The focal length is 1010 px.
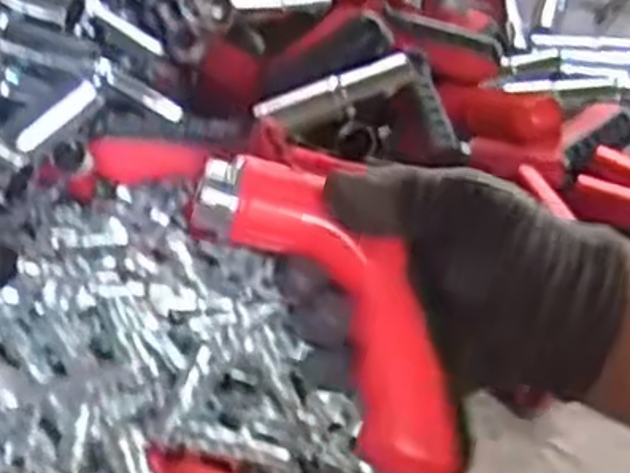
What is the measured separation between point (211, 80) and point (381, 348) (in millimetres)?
378

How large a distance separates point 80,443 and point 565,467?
0.246 m

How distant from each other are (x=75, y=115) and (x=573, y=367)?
1.139 ft

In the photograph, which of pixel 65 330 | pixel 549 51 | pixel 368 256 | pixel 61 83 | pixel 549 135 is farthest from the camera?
pixel 549 51

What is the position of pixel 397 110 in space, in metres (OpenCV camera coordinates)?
(0.063, -0.096, 0.768)

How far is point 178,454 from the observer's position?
1.605 ft

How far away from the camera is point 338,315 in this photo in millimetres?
350

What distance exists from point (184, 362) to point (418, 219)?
0.208 metres

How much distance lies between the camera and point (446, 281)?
1.190ft

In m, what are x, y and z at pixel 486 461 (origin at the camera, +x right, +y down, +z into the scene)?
(0.088, 0.115, 0.512)

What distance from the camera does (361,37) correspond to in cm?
70.7

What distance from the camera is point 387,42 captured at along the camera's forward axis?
733mm

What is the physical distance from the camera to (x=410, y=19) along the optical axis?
2.557 ft

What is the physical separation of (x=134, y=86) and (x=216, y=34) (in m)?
0.066

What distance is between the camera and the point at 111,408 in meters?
0.491

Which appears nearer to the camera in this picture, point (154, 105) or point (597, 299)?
point (597, 299)

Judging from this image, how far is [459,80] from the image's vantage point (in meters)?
0.777

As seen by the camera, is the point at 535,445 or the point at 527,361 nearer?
the point at 527,361

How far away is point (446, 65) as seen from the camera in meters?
0.773

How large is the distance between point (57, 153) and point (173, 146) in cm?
8.1

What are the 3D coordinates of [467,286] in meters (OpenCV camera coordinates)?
(0.055, 0.018, 0.363)

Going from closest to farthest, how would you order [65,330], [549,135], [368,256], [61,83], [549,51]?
[368,256] → [65,330] → [61,83] → [549,135] → [549,51]
